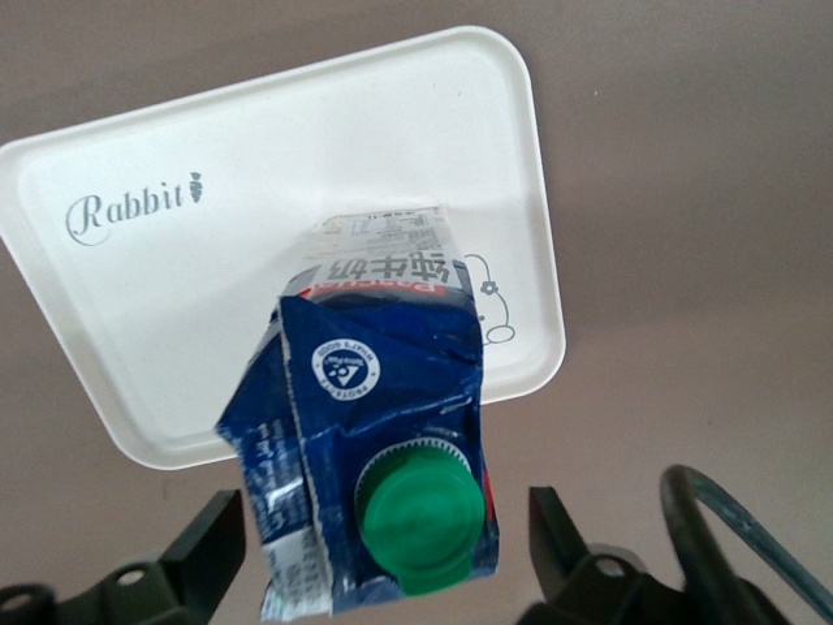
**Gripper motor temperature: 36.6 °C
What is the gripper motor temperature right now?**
36.6 °C

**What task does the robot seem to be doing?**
Handling a carton over a tray

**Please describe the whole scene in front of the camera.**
A blue and white carton with a green cap is seen from above, between two black gripper fingers. Behind it is a white tray with rounded corners, printed with a word and a line drawing, on a plain brownish surface. A dark cable curves in at the lower right.

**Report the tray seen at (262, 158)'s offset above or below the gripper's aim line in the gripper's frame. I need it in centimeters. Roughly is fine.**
up: 13 cm

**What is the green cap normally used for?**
It closes the carton and is taken off to pour out what's inside.

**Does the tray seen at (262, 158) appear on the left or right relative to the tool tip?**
left

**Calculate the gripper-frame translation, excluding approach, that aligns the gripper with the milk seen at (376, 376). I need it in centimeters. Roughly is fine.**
left: 0 cm, then up: 5 cm

